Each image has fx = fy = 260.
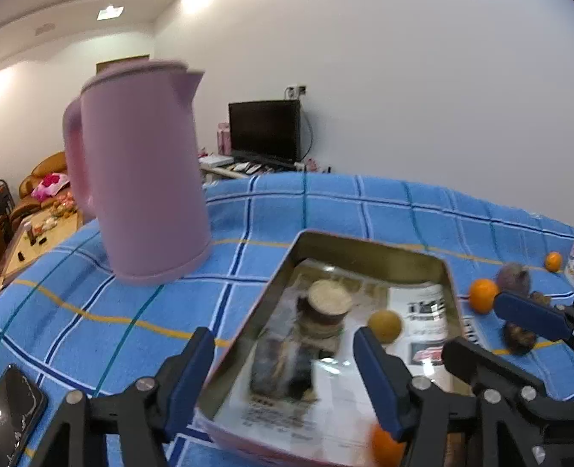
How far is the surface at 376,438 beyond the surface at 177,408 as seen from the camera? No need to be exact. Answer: 4 centimetres
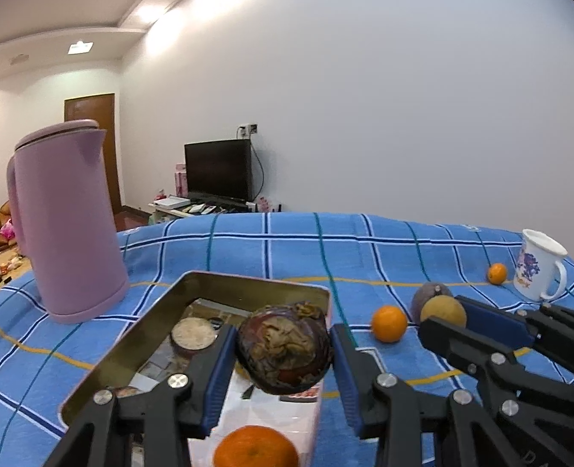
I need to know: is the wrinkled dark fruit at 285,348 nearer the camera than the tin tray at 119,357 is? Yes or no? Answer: Yes
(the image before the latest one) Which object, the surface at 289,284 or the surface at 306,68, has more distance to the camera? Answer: The surface at 306,68
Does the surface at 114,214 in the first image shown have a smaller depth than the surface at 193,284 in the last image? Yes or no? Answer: Yes
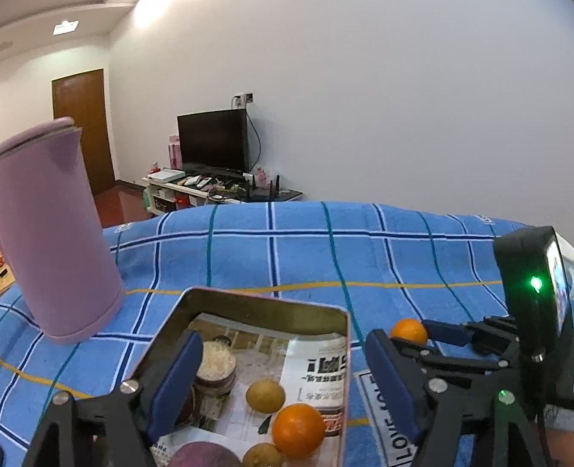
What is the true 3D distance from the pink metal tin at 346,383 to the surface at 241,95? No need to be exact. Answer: 184 centimetres
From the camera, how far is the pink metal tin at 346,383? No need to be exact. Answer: 14 centimetres
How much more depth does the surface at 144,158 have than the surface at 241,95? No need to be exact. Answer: 114 centimetres
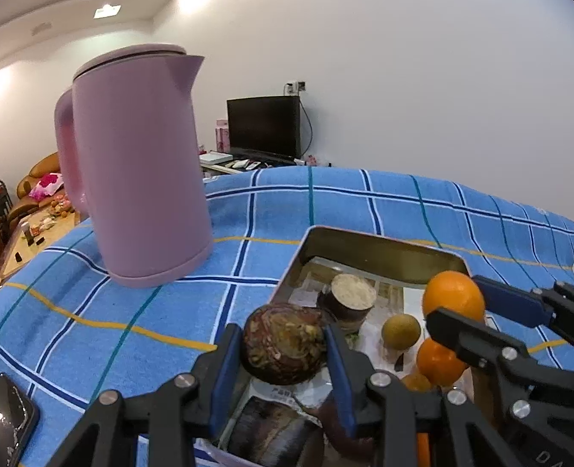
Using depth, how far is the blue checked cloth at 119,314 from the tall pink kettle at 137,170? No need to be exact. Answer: 13 centimetres
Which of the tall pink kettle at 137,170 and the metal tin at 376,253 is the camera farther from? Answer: The metal tin
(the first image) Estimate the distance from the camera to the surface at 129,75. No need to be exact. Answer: 16 centimetres
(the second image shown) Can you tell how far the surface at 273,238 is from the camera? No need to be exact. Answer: 36 centimetres
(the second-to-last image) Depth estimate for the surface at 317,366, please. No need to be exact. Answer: 20 centimetres
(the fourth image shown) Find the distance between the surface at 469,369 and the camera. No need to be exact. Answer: 13 centimetres
